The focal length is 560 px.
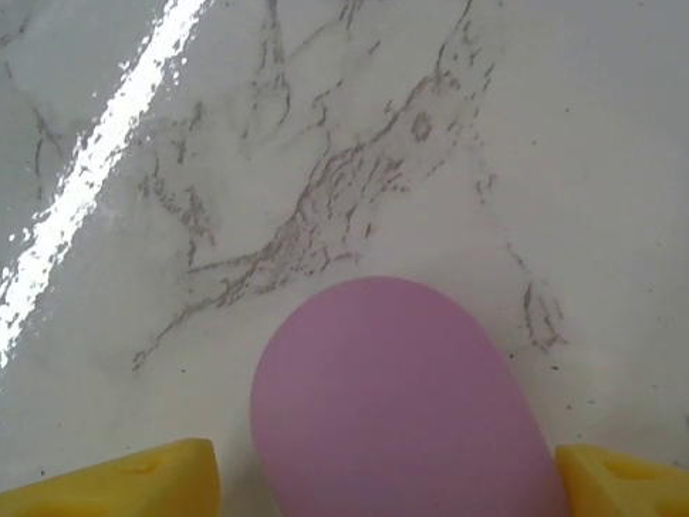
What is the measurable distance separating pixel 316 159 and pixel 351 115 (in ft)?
0.037

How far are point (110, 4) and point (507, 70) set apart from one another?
0.080 meters

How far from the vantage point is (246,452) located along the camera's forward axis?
10.8 cm

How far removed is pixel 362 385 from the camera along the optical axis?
0.267 ft

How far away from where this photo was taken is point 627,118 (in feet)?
0.356

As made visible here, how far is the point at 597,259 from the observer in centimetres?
10.7

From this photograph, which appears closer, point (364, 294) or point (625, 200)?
point (364, 294)

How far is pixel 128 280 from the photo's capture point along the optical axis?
110 millimetres

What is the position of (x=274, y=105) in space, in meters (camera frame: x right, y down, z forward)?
(-0.014, -0.030, 0.111)

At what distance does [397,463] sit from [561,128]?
0.072 m

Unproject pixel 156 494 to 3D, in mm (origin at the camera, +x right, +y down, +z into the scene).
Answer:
(-24, 30, 73)

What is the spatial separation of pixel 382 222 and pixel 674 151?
0.061 m

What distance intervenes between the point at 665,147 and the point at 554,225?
28mm

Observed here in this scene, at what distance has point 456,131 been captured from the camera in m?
0.110

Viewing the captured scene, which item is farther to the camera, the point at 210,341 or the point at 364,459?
the point at 210,341

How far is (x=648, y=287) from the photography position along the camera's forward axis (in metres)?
0.106

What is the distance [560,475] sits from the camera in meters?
0.085

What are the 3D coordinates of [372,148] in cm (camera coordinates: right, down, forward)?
(0.6, -2.2, 11.0)

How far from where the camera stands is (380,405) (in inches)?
3.20

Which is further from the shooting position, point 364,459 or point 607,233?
point 607,233

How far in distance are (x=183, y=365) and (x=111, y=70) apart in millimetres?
60
